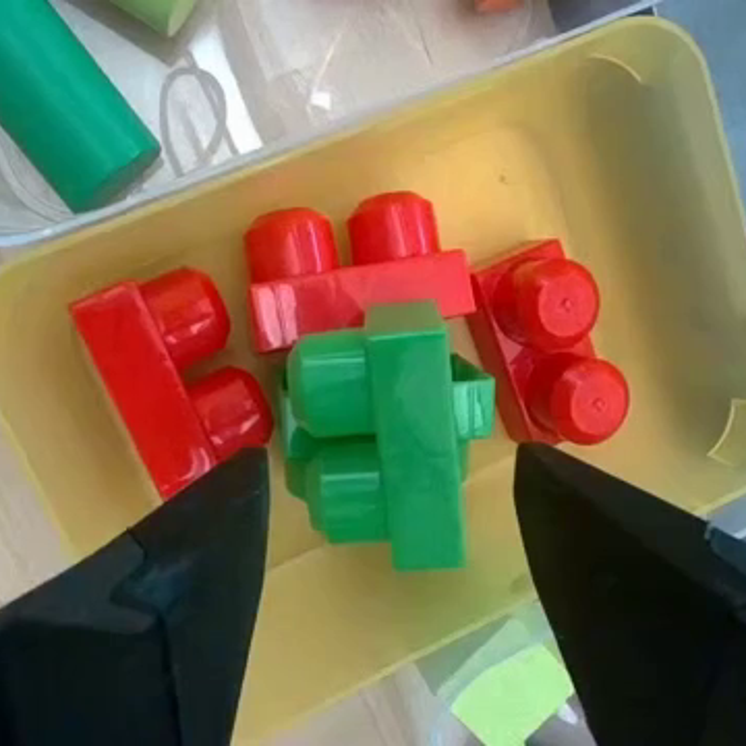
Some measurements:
To point the jaws dead-on at the yellow bin seen at x=637, y=249, how much should they move horizontally and vertically in the gripper frame (m)? Roughly is fine.
Right by 0.09 m, up by 0.02 m
how far forward must the claw go to be level with the green block seen at x=398, y=438
I need it in m. Roughly is fine.
0.05 m
distance from camera to the yellow bin seen at x=637, y=249 (m)? Roughly is fine.
0.21 m
